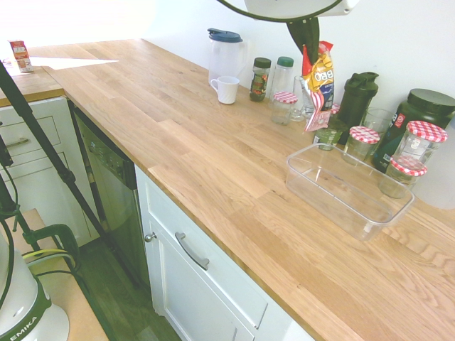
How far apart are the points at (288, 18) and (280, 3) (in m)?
0.03
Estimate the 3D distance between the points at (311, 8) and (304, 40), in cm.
7.1
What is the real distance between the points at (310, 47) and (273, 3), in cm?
9.7
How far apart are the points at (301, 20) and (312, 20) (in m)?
0.02
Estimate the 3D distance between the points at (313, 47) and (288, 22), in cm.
6.2
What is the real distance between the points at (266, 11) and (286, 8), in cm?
4.5
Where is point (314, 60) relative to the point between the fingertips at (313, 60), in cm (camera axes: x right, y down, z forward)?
-0.3, 0.6, -1.3
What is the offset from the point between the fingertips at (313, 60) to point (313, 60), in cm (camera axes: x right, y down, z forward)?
-0.6, 0.6, -1.4
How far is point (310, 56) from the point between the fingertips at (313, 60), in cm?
2.0
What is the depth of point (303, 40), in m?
0.49
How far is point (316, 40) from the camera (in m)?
0.49
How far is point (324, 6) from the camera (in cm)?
40.2
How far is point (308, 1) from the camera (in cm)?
41.2
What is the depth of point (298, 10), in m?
0.44
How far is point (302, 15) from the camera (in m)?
0.44
